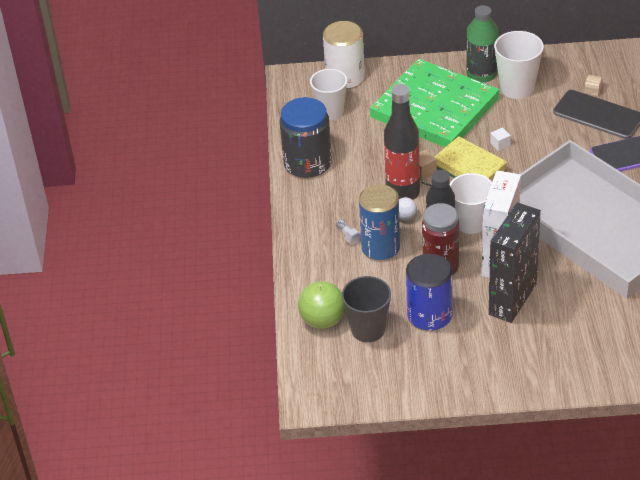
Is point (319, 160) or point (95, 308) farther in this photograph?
point (95, 308)

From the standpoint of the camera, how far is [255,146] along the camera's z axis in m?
4.249

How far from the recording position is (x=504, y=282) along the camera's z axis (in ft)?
8.418

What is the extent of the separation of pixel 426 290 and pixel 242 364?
1.239m

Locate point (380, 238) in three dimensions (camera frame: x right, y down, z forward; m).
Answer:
(0.101, -0.002, 2.697)

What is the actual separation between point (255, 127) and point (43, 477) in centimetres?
120.4

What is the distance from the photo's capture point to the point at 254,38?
4.571 meters

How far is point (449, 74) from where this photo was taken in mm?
3038

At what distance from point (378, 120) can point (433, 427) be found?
27.70 inches

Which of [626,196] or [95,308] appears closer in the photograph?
[626,196]

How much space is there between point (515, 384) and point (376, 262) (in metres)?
0.347

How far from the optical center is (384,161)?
2.914 metres

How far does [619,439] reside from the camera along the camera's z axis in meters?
3.513

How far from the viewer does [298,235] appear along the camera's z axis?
279.3 centimetres

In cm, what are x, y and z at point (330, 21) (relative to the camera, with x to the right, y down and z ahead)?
(2.1, -44.0, 326.8)

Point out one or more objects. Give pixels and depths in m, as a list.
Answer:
- can [379,222]: 2.670 m

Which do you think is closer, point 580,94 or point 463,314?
point 463,314

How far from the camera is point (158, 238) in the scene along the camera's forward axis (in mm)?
4028
